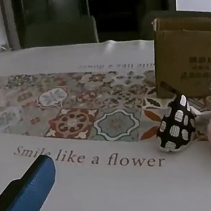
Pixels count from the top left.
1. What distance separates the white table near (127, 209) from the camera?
26.4 cm.
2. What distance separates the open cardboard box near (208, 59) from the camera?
39.3 cm.
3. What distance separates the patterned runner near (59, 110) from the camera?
49.2 cm.
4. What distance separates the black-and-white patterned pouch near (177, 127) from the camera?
32.0 cm.
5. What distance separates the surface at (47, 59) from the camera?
82.0 cm.
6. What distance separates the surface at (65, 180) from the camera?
32.2 cm.
